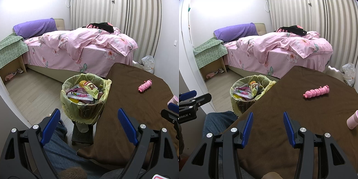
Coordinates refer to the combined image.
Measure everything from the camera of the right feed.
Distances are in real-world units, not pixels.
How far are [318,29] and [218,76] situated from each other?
8.827 ft

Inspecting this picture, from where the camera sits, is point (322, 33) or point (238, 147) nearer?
point (238, 147)

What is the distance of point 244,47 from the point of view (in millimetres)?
862

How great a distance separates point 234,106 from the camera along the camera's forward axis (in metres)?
0.39

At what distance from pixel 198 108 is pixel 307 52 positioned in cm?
74.9

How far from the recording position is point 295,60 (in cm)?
59.2

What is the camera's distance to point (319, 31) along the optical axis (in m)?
1.47

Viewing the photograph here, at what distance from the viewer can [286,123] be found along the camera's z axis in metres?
0.10

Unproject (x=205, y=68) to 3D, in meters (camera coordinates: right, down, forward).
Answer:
(-1.518, -0.509, 1.594)

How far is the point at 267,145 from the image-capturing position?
200 mm

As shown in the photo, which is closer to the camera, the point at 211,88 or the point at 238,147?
the point at 238,147

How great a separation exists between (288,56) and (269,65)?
0.25m

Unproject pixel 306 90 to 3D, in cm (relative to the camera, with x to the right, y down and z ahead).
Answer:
(17.4, 0.4, 36.2)

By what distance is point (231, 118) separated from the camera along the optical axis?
21.55 inches

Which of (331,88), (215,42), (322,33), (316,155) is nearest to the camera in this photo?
(316,155)

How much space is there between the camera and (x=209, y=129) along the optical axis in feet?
1.03

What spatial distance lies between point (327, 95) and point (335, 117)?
0.415ft
